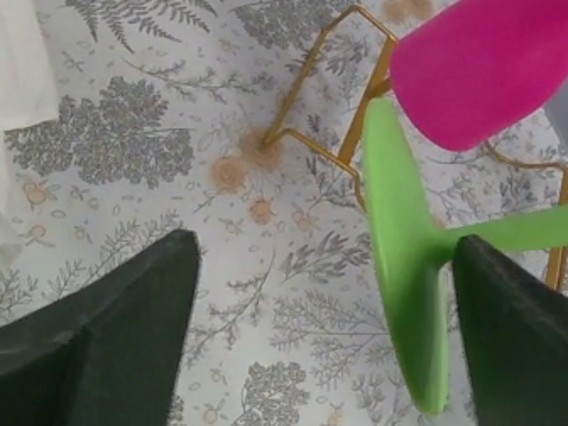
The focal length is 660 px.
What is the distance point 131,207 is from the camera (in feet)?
1.563

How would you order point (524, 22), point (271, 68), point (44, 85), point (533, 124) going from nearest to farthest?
1. point (524, 22)
2. point (44, 85)
3. point (271, 68)
4. point (533, 124)

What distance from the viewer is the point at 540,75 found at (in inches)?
13.26

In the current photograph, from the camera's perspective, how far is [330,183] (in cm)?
56.3

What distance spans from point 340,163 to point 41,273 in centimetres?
22.8

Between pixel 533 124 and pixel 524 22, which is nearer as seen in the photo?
pixel 524 22

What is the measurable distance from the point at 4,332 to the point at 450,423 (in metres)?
0.511

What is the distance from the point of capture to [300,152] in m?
0.558

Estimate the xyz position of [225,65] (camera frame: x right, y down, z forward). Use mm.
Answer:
(-48, -124, 550)

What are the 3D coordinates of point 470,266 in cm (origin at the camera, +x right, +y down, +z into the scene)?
(3.6, 1.0, 12.6)

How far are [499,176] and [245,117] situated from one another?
0.936 ft

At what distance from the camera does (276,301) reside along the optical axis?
1.664 ft

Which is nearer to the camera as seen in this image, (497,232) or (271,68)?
(497,232)

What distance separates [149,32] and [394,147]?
0.414 meters

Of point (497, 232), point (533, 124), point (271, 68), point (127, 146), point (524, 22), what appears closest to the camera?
point (497, 232)

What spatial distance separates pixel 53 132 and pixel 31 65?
0.158 ft

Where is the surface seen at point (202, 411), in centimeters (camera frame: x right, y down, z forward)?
(-5.4, 13.3, 45.7)

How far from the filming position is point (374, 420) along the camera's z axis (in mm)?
515

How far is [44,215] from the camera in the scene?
44.8 centimetres

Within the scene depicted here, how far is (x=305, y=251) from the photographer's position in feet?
1.744

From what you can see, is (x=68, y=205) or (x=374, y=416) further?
(x=374, y=416)

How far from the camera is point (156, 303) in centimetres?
11.7

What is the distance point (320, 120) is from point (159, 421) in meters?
0.476
